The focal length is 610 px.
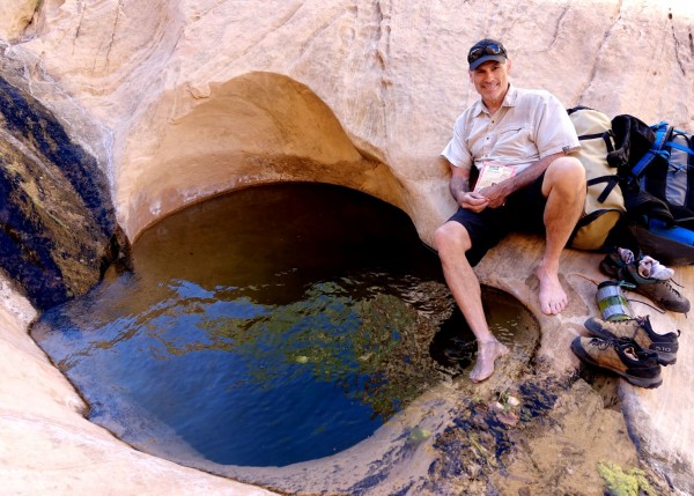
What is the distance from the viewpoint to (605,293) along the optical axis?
3178 mm

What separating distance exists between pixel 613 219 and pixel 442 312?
110 cm

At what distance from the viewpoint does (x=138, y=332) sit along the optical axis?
3762 mm

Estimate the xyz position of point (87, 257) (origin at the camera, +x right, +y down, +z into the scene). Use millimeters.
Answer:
(-1806, 64, 4215)

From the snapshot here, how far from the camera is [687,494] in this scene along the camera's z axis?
8.02 ft

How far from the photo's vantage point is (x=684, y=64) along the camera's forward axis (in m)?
4.18

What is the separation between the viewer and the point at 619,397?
9.26 ft

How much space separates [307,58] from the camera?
444cm

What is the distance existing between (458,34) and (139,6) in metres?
2.77

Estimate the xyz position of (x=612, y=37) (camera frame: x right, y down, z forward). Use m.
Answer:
(1.85, -1.47, 4.22)

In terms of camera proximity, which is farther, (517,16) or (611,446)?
(517,16)

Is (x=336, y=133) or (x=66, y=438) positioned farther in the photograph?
(x=336, y=133)

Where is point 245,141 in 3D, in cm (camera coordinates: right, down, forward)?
(-85, -89, 509)

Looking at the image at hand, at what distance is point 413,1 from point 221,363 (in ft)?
9.52

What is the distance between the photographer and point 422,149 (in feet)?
13.2

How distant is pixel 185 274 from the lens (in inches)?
168

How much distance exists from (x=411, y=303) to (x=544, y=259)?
874mm

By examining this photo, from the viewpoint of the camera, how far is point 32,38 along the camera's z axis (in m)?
5.08

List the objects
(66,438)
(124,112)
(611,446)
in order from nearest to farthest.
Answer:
(66,438), (611,446), (124,112)

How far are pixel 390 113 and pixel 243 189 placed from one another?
5.43ft

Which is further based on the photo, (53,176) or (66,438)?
(53,176)

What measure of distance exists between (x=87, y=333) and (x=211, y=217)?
1470mm

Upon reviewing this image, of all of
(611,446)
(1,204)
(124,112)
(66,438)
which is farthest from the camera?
(124,112)
